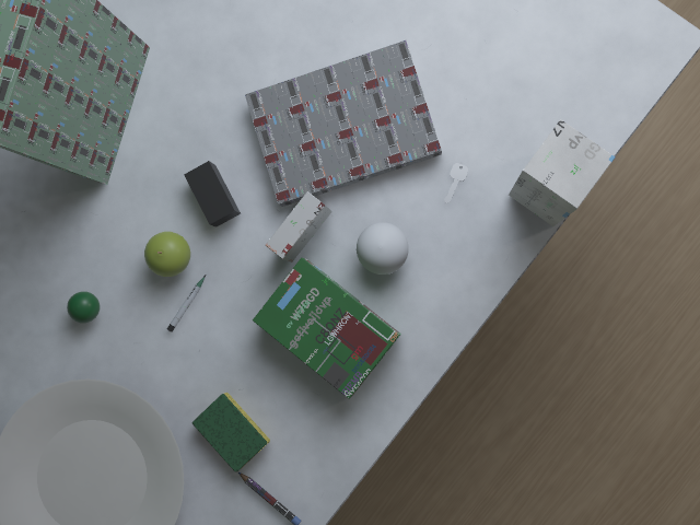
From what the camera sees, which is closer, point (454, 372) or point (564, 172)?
point (564, 172)

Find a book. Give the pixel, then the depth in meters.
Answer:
[343,124], 1.126 meters

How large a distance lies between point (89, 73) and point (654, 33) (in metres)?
0.712

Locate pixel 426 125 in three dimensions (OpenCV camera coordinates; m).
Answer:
(0.097, -0.176, 1.115)

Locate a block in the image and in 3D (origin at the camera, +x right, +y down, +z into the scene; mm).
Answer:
(212, 194), at (-179, -89, 1134)

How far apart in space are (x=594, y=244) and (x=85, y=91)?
41.92 inches

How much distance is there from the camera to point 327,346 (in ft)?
3.558

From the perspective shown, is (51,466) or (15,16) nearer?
(15,16)

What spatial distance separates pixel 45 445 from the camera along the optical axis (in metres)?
1.172

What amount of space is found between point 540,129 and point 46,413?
29.70 inches

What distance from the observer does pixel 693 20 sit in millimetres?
1728

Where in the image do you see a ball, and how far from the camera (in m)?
[382, 248], 1.076 m

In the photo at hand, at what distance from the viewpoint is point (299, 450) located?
114.0 cm

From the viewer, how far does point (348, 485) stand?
113.1 cm

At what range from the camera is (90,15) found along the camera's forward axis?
3.288 ft

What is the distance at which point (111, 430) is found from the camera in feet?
3.818

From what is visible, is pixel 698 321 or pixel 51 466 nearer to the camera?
pixel 51 466

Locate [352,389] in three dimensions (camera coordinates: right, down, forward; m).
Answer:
(0.003, 0.158, 1.078)

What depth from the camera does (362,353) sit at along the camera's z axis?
1079 mm

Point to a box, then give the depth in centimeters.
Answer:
(326, 327), 108.6 centimeters

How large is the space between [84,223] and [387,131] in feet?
1.415
